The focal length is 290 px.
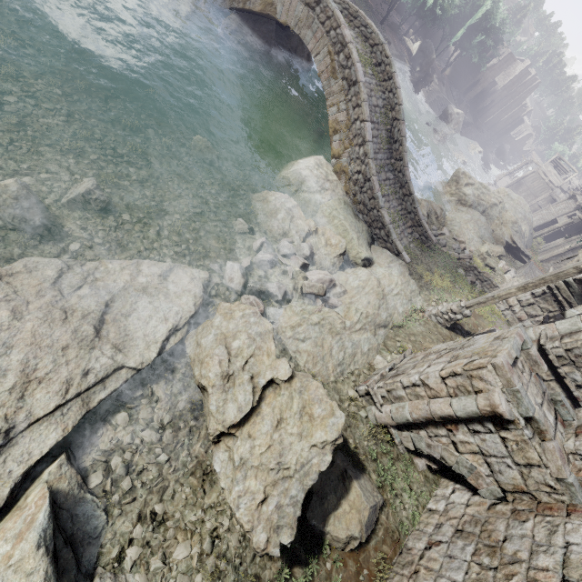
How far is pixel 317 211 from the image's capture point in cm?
1268

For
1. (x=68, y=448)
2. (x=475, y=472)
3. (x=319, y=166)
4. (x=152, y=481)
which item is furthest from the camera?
(x=319, y=166)

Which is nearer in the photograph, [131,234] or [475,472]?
[475,472]

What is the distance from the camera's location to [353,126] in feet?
40.7

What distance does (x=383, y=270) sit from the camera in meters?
11.8

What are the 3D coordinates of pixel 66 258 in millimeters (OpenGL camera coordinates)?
(-4709, 678, -6113)

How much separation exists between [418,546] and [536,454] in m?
2.84

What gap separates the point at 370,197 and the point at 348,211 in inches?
48.8

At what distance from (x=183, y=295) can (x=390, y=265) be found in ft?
28.3

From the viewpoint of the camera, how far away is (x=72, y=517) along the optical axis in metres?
4.18

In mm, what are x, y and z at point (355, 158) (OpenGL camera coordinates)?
(2826, 5833, -12828)

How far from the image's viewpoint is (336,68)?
12016mm

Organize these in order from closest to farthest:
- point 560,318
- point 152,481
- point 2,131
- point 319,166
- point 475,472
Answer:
point 152,481 → point 475,472 → point 2,131 → point 560,318 → point 319,166

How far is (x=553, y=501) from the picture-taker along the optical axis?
5.24m

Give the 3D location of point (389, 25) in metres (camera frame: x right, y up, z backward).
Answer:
(13.53, 36.48, -39.91)

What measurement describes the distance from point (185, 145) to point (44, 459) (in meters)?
10.1

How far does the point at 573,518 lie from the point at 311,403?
473 cm

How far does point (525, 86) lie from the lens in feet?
224

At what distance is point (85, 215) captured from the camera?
7281mm

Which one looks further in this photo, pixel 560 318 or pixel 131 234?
pixel 560 318

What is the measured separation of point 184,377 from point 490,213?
29263 mm

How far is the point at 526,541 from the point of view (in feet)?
16.0

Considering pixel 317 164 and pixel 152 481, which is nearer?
pixel 152 481
